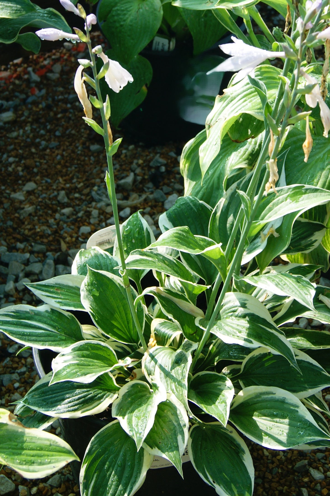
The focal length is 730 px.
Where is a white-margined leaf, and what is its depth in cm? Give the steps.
Pixel: (249, 326)
Edges: (221, 310), (295, 359)
Size in pixels = sqrt((295 - 221)**2 + (359 - 310)**2) = 89 px
Real size ~ 13.4 cm
Depth = focal length * real size / size in pixels = 730 * 13.4 / 89 = 109.9 cm
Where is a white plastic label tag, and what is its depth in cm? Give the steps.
Pixel: (102, 238)
Edges: (86, 246), (115, 231)
Size in pixels = sqrt((115 - 86)**2 + (246 - 231)**2) = 33 px
Real size ~ 6.1 cm
Depth = focal length * real size / size in pixels = 730 * 6.1 / 33 = 134.9 cm
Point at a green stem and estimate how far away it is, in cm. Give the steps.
Pixel: (113, 198)
Edges: (88, 32), (145, 349)
Size in pixels = sqrt((145 - 88)**2 + (349 - 32)**2) = 322 px
Real size ~ 45.0 cm
Depth = focal length * real size / size in pixels = 730 * 45.0 / 322 = 102.0 cm
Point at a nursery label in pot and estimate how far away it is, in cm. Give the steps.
Pixel: (167, 463)
Edges: (151, 465), (188, 456)
Size in pixels = sqrt((188 - 151)**2 + (465 - 456)**2) = 38 px
Real size ~ 5.9 cm
Depth = focal length * real size / size in pixels = 730 * 5.9 / 38 = 113.3 cm
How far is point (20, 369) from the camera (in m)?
1.581
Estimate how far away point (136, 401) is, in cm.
110.8
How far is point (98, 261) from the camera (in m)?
1.281
